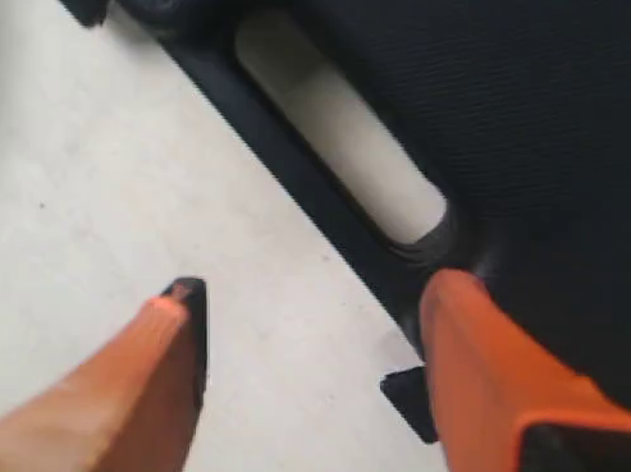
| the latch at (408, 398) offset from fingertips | Right by 29 millimeters, down by 74 millimeters, forward by 64 millimeters. |
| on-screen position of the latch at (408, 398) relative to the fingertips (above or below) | Below. |
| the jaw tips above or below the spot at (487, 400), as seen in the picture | Above. |
